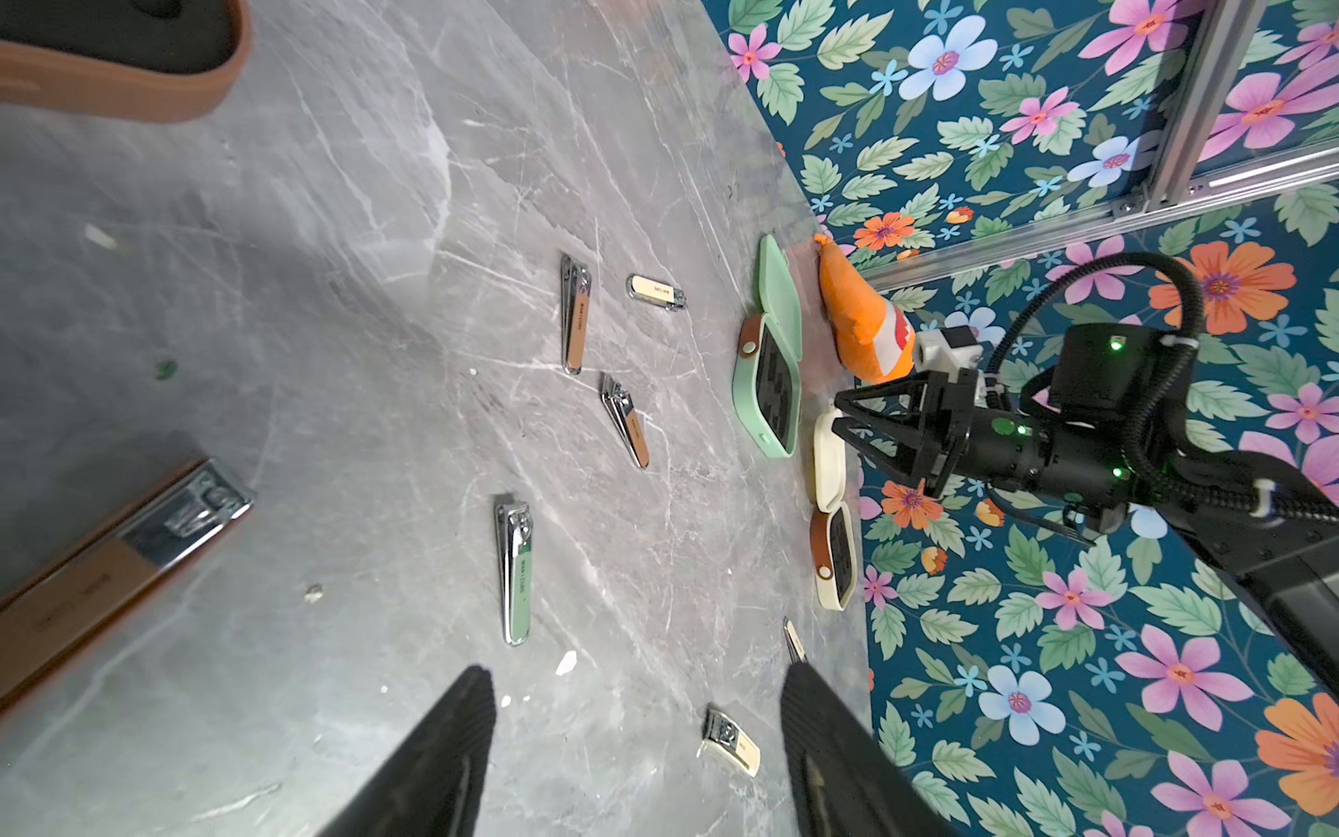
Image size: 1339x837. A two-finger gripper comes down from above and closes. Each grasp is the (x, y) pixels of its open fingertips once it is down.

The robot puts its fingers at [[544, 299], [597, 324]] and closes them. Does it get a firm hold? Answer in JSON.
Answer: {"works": true}

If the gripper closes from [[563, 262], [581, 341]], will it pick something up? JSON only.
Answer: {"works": false, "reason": "slips"}

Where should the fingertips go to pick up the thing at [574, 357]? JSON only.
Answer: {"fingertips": [[549, 303], [593, 323]]}

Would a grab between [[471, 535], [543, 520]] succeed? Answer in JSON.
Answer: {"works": true}

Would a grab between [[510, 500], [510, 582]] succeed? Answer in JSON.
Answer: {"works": false, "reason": "finger_hits_object"}

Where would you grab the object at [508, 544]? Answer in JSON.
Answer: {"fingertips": [[457, 582], [557, 552]]}

